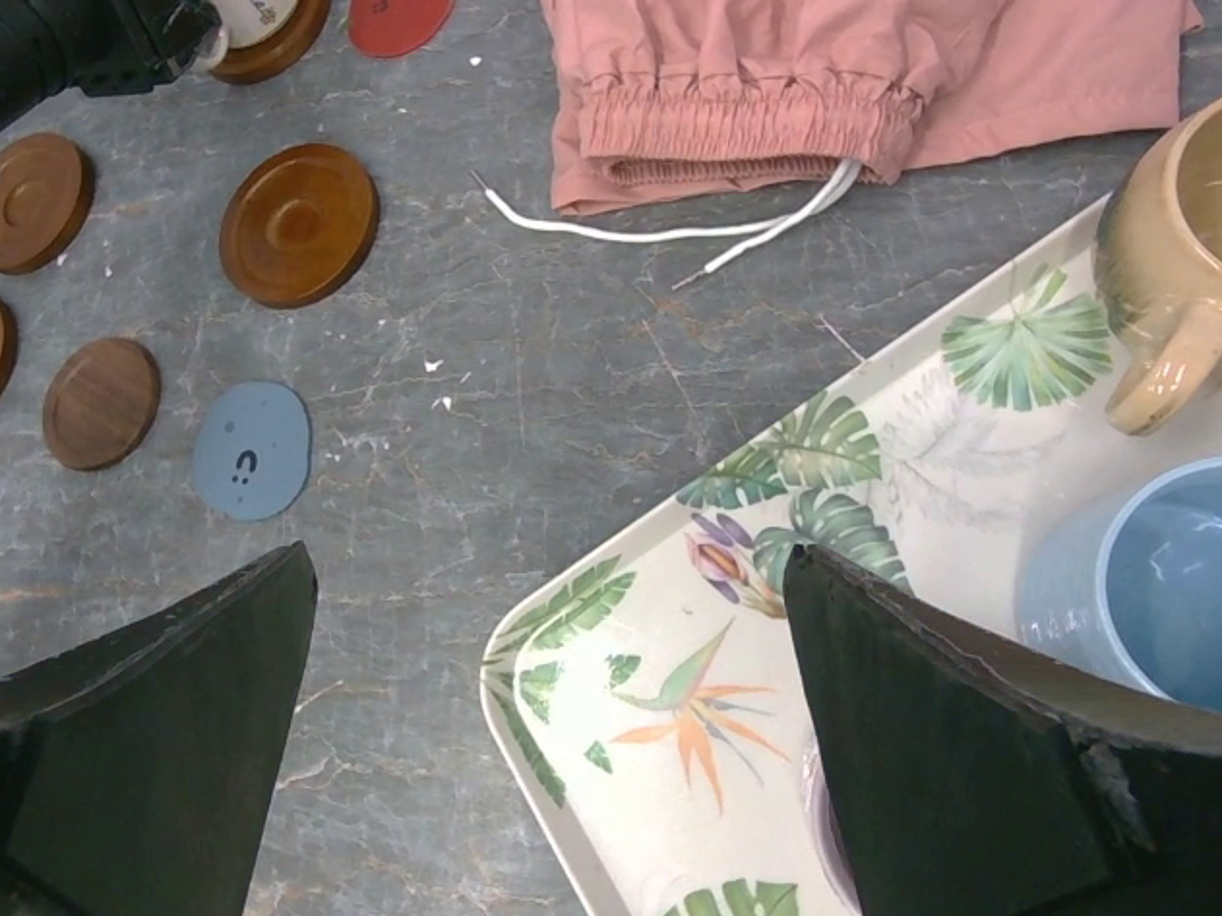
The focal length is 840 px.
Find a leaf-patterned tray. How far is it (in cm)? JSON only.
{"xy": [938, 456], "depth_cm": 37.6}
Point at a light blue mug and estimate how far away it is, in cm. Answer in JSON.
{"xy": [1201, 585], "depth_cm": 33.0}
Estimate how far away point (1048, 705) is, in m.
0.077
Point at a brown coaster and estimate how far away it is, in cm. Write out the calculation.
Location: (301, 217)
Endpoints: (239, 287), (361, 165)
Span in the image = √((361 - 239)² + (287 - 165)²) = 173 px
Actual span ≈ 10.7 cm
Depth = focal length · actual span / span in the image = 840 · 10.7 / 173 = 52.0 cm
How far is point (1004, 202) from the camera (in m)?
0.403
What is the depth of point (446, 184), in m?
0.503
